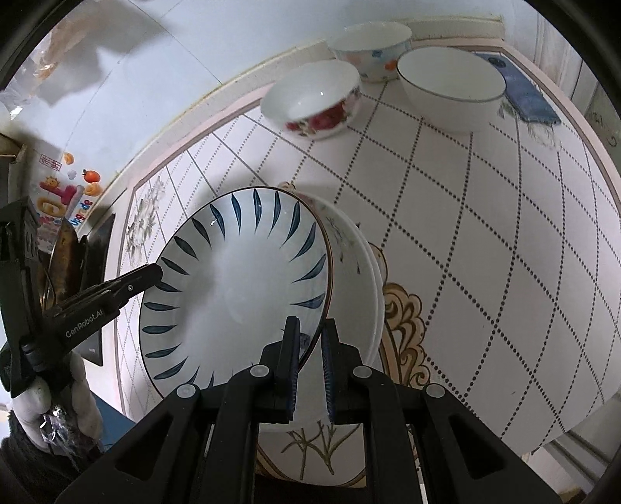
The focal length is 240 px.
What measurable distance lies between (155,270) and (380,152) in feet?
0.785

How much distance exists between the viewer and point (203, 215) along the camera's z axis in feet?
0.621

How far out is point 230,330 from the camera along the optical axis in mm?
172

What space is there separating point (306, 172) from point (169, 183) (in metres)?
0.284

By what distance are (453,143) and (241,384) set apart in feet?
0.843

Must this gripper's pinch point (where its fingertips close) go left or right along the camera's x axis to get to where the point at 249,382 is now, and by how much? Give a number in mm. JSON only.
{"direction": "left", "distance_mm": 20}

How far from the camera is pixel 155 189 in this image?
0.389 metres

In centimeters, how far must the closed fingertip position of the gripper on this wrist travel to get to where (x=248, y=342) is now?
6.1

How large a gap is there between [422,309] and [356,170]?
14.3cm

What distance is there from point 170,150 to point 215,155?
0.613ft

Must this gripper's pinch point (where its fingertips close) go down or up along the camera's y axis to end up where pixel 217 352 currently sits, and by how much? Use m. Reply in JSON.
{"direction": "down", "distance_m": 0.034}

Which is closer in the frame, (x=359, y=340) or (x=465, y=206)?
(x=359, y=340)

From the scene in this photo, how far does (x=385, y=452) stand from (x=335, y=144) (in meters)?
0.262

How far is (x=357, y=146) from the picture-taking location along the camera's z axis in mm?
226

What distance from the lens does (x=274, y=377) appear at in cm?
7.6

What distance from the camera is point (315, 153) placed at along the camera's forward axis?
24.4 cm

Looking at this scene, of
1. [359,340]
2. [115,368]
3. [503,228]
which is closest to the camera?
[359,340]

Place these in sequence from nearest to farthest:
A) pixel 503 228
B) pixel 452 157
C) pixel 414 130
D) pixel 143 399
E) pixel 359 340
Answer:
pixel 359 340 < pixel 503 228 < pixel 452 157 < pixel 414 130 < pixel 143 399

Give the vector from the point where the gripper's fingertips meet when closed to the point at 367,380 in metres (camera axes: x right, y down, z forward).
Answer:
(0.018, 0.002, -0.059)

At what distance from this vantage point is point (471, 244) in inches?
6.36

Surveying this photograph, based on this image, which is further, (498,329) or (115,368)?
(115,368)

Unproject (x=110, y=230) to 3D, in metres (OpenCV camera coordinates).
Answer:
(-0.527, -0.088, 0.469)

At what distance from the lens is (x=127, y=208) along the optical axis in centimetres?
44.4

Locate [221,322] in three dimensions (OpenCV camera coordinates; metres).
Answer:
(-0.068, 0.046, 0.176)

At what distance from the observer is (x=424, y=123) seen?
0.662 feet

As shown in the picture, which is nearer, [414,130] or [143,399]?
[414,130]

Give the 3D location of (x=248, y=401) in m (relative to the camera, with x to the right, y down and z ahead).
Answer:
(-0.018, 0.041, 0.061)
